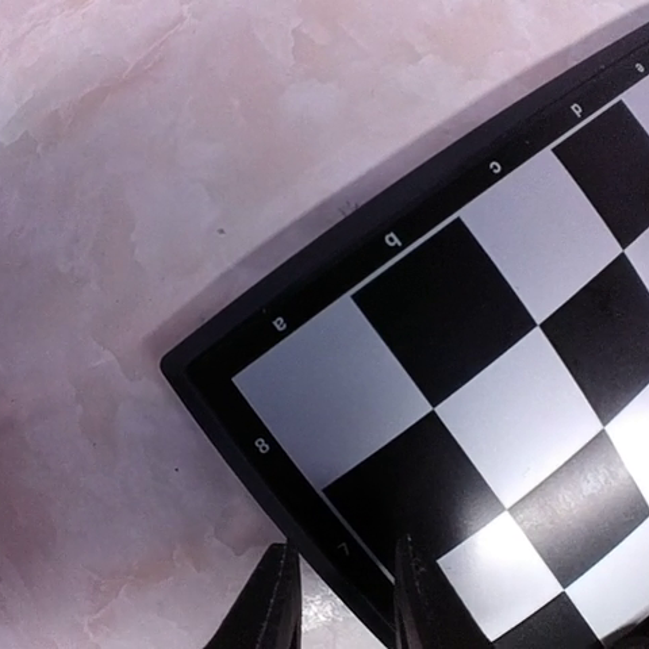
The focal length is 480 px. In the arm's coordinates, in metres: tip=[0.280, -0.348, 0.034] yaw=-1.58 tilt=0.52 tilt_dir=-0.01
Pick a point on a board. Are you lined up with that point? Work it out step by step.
Board: pixel (491, 371)
Going straight down, the gripper lands at: (346, 543)
Gap right in the picture ≈ 0.034 m
Gap up in the picture ≈ 0.039 m
Picture right, in the arm's axes = (cos(yaw), sin(yaw)) = (cos(-1.58), sin(-1.58)) = (-0.009, -1.000)
Picture up, in the arm's axes = (-sin(yaw), cos(yaw)) = (1.000, -0.009)
Move = gap right × picture right + gap up × picture up = 0.034 × (-0.009, -1.000) + 0.039 × (1.000, -0.009) = (0.039, -0.034) m
Goal = tip + move = (0.280, -0.348) + (0.039, -0.034) = (0.319, -0.382) m
Length of the move = √(0.039² + (-0.034)²) = 0.052 m
Lined up (within 0.02 m)? 0.052 ≥ 0.02, so no
